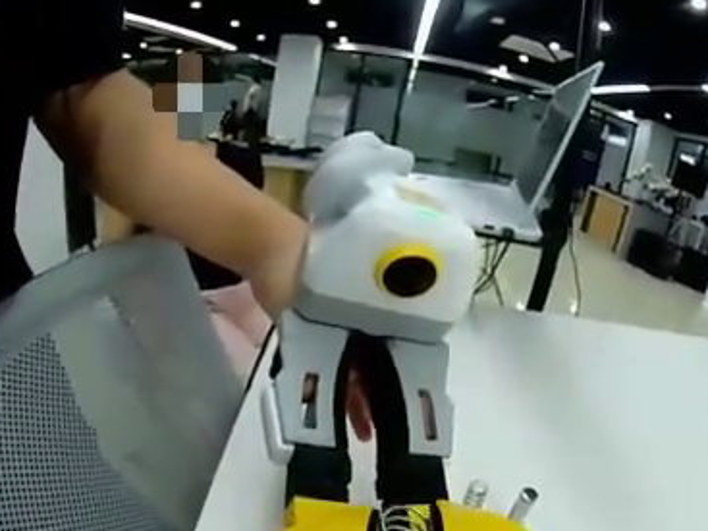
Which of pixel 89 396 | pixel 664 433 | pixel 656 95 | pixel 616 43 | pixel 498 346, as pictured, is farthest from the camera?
pixel 656 95

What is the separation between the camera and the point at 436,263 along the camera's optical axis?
15.7 cm

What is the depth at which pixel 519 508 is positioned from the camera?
0.692 ft

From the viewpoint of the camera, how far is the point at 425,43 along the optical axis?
205.29 inches

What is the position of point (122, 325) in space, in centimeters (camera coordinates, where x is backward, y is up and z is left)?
(-25.6, -3.6, 16.6)

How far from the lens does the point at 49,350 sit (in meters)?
0.193

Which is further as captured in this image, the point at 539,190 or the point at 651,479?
the point at 539,190

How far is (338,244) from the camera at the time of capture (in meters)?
0.161

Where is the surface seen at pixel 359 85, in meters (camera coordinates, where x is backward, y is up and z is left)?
(-5.628, 2.655, -0.039)

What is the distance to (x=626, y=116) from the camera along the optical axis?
4.981 metres

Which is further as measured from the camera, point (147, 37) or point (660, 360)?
point (147, 37)

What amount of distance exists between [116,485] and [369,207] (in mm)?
229

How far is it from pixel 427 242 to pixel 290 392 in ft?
0.266

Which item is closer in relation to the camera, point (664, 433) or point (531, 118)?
point (664, 433)

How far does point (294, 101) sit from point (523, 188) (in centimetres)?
568.4

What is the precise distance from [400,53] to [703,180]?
4382mm

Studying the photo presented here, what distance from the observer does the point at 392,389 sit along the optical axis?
0.588ft

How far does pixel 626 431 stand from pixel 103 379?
0.497 m

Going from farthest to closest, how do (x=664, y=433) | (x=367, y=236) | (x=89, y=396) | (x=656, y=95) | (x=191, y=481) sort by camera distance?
1. (x=656, y=95)
2. (x=664, y=433)
3. (x=191, y=481)
4. (x=89, y=396)
5. (x=367, y=236)

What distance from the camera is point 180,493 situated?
0.250 m

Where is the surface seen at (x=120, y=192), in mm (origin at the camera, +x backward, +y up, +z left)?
(-258, 58, 167)

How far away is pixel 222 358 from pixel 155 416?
0.106 metres

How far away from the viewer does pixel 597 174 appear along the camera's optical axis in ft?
17.267
